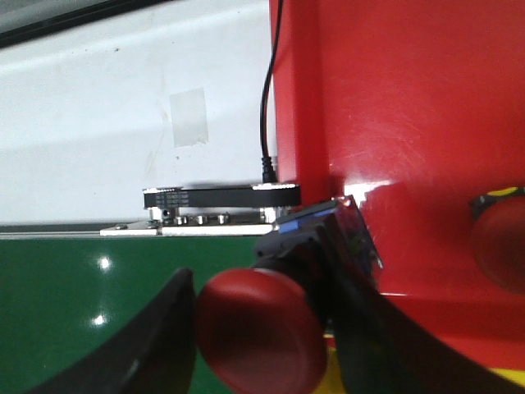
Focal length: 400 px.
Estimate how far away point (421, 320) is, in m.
0.22
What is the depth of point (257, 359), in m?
0.09
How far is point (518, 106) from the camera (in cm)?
22.0
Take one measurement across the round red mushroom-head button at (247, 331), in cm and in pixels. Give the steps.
True span ≈ 2.5 cm
Opposite edges: (196, 331), (322, 331)
Span in pixels = 322 - 196 = 126 px
